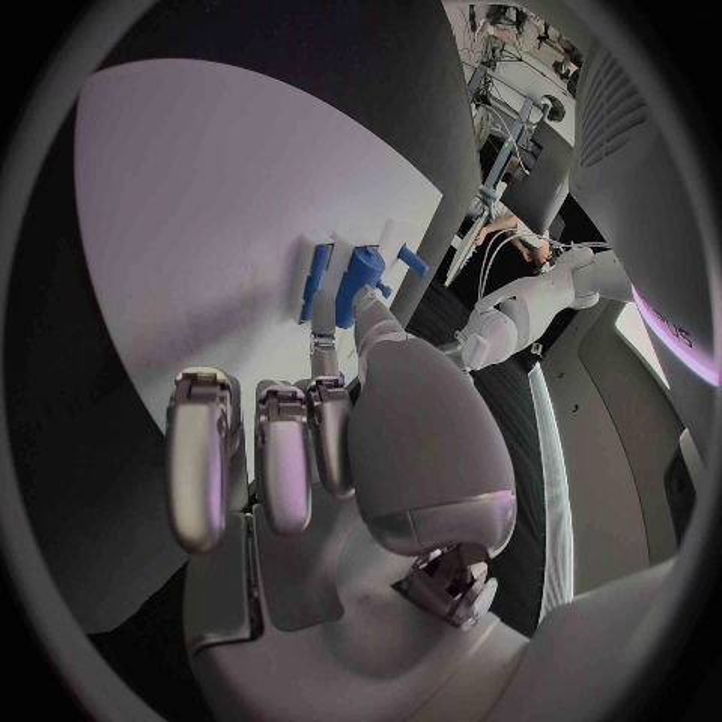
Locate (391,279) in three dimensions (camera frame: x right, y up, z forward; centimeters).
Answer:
(5.6, 10.1, 30.2)

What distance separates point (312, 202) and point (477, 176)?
549 millimetres

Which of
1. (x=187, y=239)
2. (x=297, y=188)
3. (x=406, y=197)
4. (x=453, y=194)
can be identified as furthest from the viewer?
(x=453, y=194)

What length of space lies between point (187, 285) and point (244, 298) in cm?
3.8

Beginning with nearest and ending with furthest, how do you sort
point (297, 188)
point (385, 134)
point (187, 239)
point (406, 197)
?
1. point (187, 239)
2. point (297, 188)
3. point (385, 134)
4. point (406, 197)

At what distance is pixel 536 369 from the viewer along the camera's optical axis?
7.388 feet

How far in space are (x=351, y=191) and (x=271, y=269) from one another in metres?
0.074

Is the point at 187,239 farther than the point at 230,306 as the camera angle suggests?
No

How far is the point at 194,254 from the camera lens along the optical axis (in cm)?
6.9

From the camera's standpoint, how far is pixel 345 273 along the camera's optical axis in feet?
0.503

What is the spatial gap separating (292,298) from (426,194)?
22.2 cm

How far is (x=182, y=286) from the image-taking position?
0.071m

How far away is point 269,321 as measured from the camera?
0.462 ft

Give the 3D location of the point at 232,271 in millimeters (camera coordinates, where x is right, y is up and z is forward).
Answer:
(-65, 38, 91)

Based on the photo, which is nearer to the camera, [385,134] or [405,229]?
[385,134]

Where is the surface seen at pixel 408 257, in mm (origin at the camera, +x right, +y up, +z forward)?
(69, 107, 246)

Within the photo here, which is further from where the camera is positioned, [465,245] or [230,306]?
[465,245]

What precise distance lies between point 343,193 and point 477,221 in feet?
5.684

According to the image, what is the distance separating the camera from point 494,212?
1004 mm

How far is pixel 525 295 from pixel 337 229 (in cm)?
38.2

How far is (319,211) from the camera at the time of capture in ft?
0.384

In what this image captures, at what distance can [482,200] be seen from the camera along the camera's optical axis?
3.413 feet

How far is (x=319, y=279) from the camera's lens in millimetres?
141
